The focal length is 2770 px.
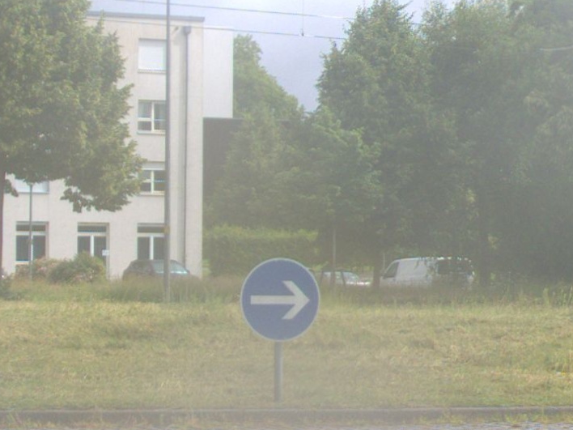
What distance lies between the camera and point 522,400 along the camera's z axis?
65.0ft

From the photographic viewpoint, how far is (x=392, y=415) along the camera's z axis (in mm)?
19450

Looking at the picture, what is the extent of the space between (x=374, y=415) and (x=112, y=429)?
198 cm

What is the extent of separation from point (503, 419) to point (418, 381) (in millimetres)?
2289

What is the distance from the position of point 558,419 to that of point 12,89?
6148cm

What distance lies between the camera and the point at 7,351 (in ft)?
81.2

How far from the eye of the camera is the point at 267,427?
19423 millimetres

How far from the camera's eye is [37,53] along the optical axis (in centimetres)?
7867

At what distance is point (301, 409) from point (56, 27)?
200 ft

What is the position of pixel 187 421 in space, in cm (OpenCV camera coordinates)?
(-68, 141, 1903)

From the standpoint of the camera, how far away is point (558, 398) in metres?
20.0

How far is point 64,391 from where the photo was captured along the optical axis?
65.0ft

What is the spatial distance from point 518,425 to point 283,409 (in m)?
1.66

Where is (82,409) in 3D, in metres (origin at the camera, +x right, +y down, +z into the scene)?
(-1.39, 1.31, 18.88)

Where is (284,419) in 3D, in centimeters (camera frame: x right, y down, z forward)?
(-1, 142, 1943)

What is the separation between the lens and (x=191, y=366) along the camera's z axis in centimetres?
2258

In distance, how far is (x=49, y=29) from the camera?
79589 millimetres
